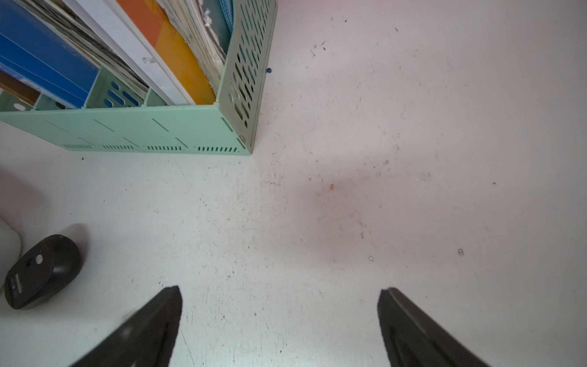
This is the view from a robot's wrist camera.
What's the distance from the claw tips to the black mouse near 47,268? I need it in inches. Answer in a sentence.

The black mouse near 47,268 sits 12.4 in from the gripper's fingertips.

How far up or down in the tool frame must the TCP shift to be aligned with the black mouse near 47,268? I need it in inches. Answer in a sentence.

The TCP, moving up or down in the gripper frame to center on the black mouse near 47,268, needs to go 4.0 in down.

